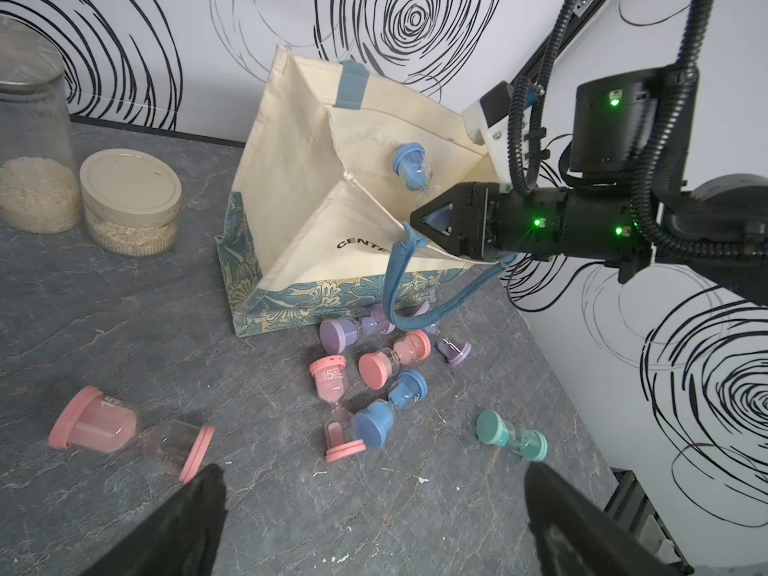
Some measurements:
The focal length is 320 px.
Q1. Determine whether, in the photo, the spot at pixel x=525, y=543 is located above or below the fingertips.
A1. Below

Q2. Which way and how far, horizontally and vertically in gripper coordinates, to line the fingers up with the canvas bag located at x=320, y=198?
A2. 3.8cm to the left / 3.8cm up

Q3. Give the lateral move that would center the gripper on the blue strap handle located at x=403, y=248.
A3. 2.5cm to the right

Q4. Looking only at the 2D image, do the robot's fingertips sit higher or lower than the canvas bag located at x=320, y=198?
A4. Lower

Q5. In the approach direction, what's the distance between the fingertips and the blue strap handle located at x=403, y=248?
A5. Approximately 18.5cm

